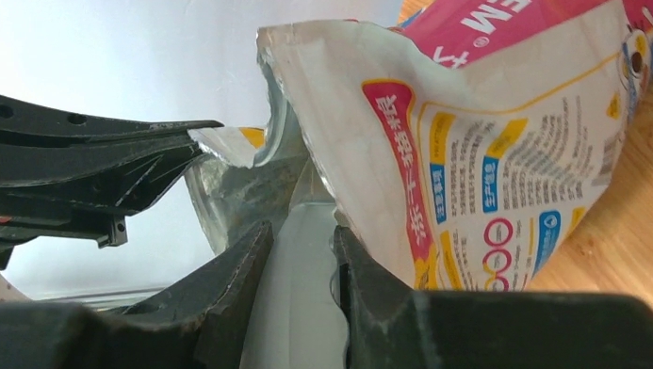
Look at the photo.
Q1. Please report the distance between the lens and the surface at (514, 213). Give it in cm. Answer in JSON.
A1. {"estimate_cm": 23}

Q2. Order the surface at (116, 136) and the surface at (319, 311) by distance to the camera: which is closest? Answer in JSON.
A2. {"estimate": "surface at (319, 311)"}

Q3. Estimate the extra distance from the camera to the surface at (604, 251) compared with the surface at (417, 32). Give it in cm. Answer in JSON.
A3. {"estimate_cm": 10}

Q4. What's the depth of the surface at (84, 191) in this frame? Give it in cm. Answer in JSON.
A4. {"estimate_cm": 23}

